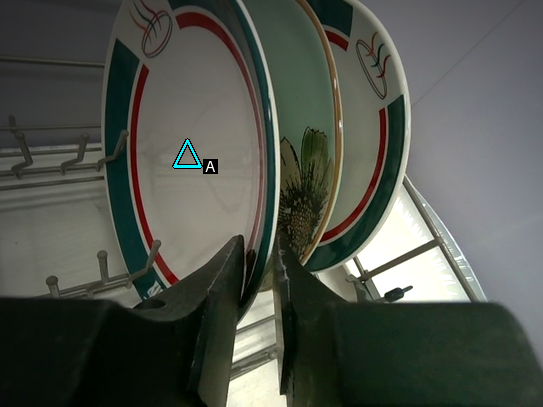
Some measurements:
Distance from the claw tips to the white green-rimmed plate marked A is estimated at 8 cm.
